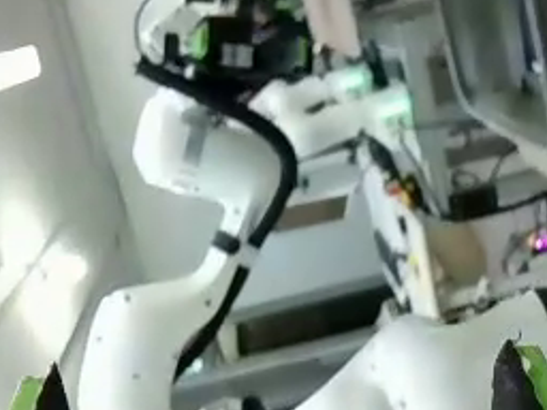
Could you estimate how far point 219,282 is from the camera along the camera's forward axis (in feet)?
3.091

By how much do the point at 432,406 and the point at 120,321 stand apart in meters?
0.366

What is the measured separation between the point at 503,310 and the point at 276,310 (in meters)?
4.336

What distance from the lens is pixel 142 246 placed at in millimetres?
5967

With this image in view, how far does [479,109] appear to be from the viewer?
32.79 inches

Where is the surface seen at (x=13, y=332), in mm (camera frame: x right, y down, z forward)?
(-1166, 580, 3381)

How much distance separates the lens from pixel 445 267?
2430mm

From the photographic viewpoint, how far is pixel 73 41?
5.698m

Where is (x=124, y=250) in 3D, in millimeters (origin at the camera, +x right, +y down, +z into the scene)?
(-1096, 344, 5731)

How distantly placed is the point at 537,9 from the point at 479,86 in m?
0.300

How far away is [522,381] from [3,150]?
4.090 meters

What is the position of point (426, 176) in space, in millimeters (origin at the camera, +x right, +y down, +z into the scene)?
(460, -85, 2334)

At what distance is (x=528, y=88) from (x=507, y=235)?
187.7 centimetres

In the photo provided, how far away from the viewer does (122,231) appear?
18.886ft

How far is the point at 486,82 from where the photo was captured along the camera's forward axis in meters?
0.879

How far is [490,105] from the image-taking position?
0.830 meters

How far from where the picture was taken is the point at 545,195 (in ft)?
8.201
